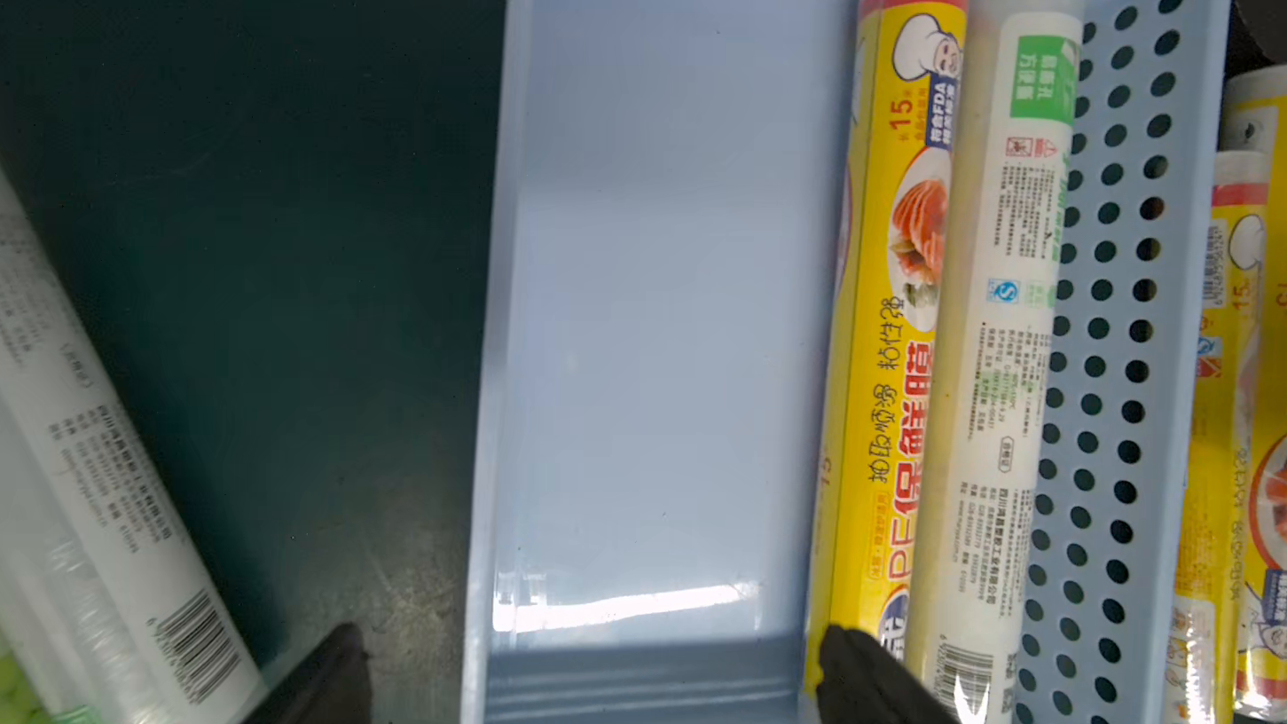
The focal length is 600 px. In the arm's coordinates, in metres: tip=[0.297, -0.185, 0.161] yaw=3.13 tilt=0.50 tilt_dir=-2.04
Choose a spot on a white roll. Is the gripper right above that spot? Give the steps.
White roll: pixel (1023, 15)
Where the gripper would land: (520, 456)
Gap right in the picture: about 0.192 m
Gap up in the picture: about 0.162 m
Picture right, in the arm's axes = (cos(yaw), sin(yaw)) = (cos(3.13), sin(3.13)) = (-1.000, 0.012)
Picture up, in the arm's axes = (-sin(yaw), cos(yaw)) = (-0.012, -1.000)
Move = gap right * picture right + gap up * picture up = 0.192 * (-1.000, 0.012) + 0.162 * (-0.012, -1.000) = (-0.194, -0.160) m
Goal = tip + move = (0.297, -0.185) + (-0.194, -0.160) = (0.103, -0.345) m
Length of the move = sqrt((-0.194)^2 + (-0.160)^2) = 0.251 m
Lined up (within 0.02 m)? 0.251 >= 0.02, so no
